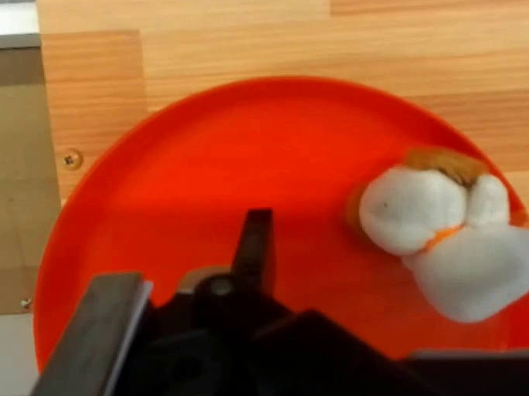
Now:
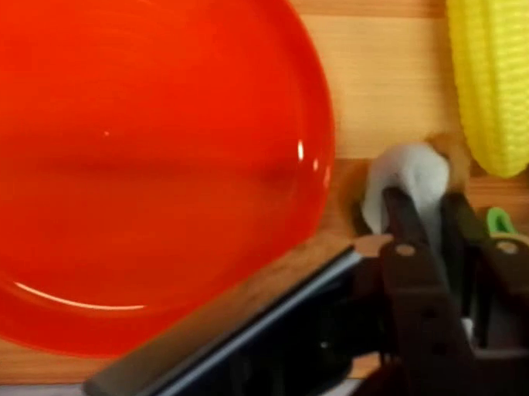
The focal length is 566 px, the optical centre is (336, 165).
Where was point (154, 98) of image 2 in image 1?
[343, 271]
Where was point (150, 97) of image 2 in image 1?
[340, 270]
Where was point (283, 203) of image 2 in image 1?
hidden
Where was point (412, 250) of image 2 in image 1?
on the gripper
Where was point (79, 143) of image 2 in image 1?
hidden
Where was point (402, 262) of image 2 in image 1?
on the gripper
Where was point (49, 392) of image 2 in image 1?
out of view
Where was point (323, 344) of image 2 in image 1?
out of view
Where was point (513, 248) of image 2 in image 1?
on the gripper
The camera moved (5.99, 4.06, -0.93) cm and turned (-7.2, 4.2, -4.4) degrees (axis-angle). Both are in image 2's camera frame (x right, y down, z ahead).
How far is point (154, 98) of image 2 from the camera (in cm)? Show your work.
Match in image 1: (343, 271)
Lens distortion: small
Corrected for the turn = (343, 271) rotated by (7.2, -4.2, 4.4) degrees = (296, 198)
Disparity in x = 296 - 154 = 142 px
Pixels from centre = 296 - 336 = -40 px
Depth = (focal length × move right - pixels from centre × move ahead) / disparity = (566 × 5.99 - (-40) × (-0.93)) / 142 = (3390.34 - 37.2) / 142 = 3353.14 / 142 = 23.6 cm
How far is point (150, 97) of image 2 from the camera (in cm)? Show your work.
Match in image 1: (340, 270)
Lens distortion: small
Corrected for the turn = (340, 270) rotated by (7.2, -4.2, 4.4) degrees = (293, 196)
Disparity in x = 293 - 150 = 143 px
Pixels from centre = 293 - 336 = -43 px
Depth = (focal length × move right - pixels from centre × move ahead) / disparity = (566 × 5.99 - (-43) × (-0.93)) / 143 = (3390.34 - 39.99) / 143 = 3350.35 / 143 = 23.4 cm
